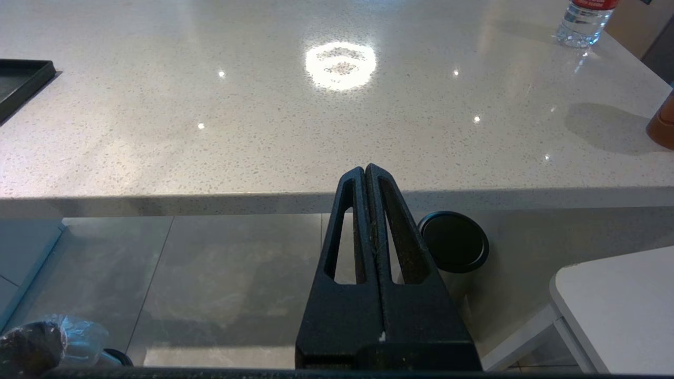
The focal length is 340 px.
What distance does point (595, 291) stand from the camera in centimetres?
39.3

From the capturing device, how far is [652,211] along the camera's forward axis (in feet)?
1.602

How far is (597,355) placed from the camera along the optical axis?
0.357 m

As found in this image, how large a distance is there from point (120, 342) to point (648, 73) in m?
1.405

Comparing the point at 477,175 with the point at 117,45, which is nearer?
the point at 477,175

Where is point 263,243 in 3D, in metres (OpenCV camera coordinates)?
(-0.273, 0.189, 1.236)

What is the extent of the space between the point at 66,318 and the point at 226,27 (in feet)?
2.513

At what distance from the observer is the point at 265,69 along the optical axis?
0.512 meters

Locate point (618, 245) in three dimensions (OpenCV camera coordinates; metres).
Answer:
(0.463, 0.086, 0.544)

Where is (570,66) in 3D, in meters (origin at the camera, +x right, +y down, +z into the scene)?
(0.365, -0.197, 0.518)

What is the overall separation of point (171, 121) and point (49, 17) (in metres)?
0.464

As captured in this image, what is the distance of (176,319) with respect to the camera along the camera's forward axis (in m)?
1.064

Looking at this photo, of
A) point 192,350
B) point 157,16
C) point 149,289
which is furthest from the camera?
point 149,289

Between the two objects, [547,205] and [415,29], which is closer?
[547,205]

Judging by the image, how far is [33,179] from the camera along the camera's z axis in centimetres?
36.7

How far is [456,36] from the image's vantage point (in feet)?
1.925

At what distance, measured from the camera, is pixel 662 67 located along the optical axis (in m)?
1.750

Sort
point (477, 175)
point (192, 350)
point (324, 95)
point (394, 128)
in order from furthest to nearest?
point (192, 350) > point (324, 95) > point (394, 128) > point (477, 175)

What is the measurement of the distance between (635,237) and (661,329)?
0.204 m

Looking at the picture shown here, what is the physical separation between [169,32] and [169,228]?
34.43 inches

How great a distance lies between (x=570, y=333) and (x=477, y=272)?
21.23 inches

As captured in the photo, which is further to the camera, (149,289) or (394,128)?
(149,289)

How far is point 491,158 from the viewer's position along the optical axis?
0.389 meters
